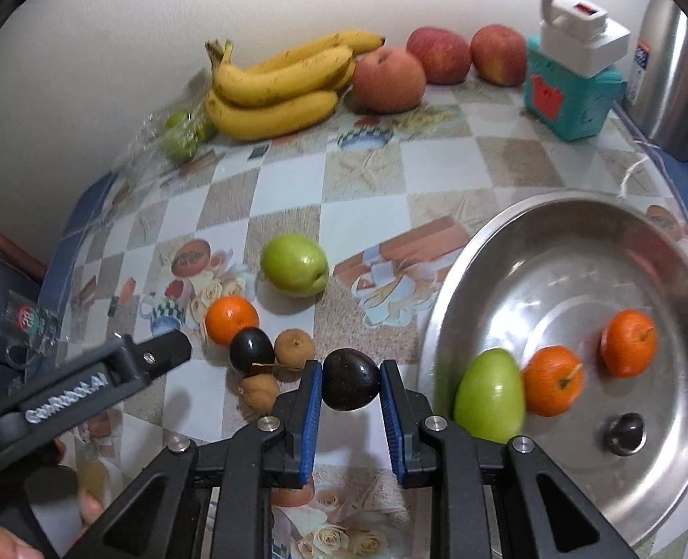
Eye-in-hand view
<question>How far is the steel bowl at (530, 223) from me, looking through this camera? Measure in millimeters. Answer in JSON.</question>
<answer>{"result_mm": 152}</answer>
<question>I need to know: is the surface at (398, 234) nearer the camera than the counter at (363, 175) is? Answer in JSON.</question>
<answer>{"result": true}</answer>
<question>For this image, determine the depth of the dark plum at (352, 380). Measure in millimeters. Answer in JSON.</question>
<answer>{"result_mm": 118}</answer>
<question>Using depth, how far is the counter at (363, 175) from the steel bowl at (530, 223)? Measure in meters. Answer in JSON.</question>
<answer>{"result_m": 0.138}</answer>
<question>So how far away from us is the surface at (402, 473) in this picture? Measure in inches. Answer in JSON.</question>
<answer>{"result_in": 2.4}</answer>
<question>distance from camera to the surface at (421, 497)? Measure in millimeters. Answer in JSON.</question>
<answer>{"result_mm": 129}</answer>
